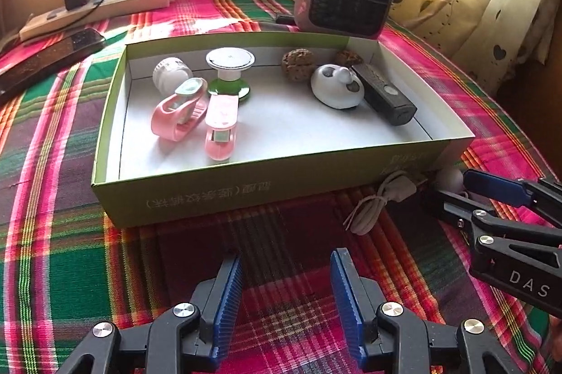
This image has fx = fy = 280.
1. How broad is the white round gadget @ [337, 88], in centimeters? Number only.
4.4
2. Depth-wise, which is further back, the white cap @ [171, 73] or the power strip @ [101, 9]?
power strip
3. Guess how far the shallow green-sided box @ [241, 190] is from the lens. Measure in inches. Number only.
5.1
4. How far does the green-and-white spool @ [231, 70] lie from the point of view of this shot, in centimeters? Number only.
17.0
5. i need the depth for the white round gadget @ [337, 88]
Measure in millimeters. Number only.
205
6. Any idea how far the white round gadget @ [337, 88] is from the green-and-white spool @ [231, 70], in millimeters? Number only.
84
